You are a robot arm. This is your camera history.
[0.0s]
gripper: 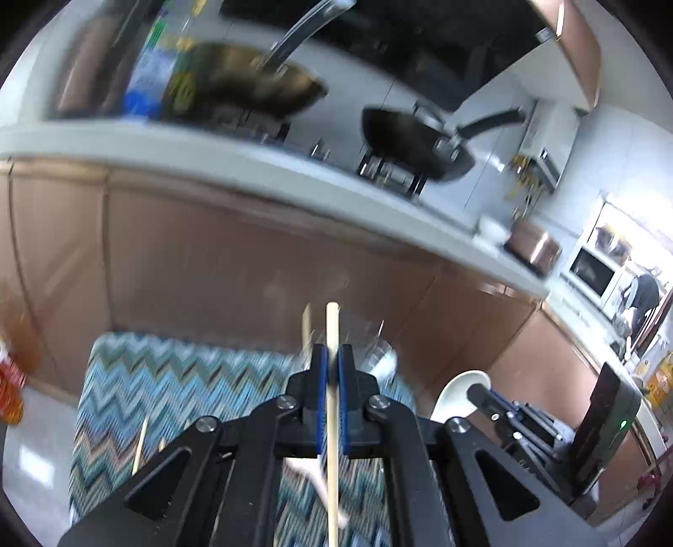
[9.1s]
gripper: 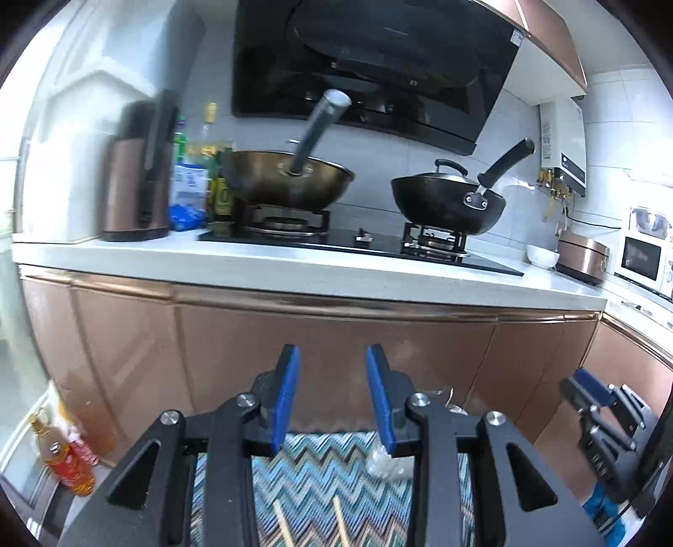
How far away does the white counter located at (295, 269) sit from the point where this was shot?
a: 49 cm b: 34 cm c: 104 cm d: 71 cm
b
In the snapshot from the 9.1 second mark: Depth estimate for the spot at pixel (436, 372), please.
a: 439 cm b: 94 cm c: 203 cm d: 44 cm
d
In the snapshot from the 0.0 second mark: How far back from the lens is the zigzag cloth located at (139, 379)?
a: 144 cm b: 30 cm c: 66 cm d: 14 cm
b
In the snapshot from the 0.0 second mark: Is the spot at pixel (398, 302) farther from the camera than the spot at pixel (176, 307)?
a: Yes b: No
a
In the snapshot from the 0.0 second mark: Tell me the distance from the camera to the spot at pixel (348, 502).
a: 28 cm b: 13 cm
a
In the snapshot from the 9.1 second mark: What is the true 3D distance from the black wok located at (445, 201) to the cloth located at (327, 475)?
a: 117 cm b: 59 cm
b
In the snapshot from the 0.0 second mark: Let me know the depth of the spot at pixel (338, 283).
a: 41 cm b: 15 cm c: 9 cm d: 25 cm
a
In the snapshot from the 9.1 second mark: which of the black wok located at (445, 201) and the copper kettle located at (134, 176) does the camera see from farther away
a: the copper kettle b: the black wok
b
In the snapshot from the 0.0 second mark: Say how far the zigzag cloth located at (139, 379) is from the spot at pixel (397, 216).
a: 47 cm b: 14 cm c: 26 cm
a
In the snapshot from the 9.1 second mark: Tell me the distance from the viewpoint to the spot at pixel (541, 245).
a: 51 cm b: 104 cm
b
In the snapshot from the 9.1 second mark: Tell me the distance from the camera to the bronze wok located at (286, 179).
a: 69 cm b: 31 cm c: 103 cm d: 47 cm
d
